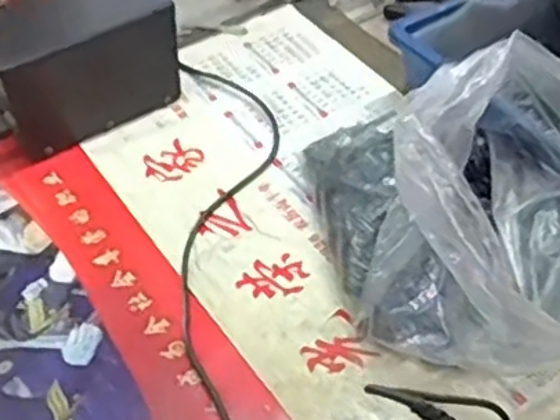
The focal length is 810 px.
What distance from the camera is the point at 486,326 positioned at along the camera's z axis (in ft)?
1.636

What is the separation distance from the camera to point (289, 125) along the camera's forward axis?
74.2 cm

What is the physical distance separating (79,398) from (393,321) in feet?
0.724

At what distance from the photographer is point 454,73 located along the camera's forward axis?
21.81 inches

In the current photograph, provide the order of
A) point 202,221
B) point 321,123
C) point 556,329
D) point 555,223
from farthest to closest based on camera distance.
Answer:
point 321,123 → point 202,221 → point 555,223 → point 556,329

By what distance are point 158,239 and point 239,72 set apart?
0.721 feet

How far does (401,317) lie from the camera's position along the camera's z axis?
52.8 centimetres

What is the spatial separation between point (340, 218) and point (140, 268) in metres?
0.161

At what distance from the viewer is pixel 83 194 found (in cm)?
69.9

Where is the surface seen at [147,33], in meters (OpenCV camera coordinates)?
(-0.115, -0.154, 0.723)

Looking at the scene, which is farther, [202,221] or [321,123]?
[321,123]

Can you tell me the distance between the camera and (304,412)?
53.5 centimetres

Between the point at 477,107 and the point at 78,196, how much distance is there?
0.345 m

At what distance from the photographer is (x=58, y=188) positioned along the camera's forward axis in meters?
0.704

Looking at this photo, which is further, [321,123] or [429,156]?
[321,123]

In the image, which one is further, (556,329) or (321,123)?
(321,123)

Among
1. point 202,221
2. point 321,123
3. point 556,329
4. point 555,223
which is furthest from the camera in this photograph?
point 321,123

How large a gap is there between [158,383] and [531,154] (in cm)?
32.1

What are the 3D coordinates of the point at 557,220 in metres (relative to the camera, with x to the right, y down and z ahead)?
(0.196, 0.007, 0.563)

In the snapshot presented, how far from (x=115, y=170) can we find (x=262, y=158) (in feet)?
0.417

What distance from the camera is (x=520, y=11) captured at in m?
0.751

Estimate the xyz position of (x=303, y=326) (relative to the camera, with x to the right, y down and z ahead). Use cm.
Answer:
(1.7, 8.5, 58.5)

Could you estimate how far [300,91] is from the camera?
2.545 ft
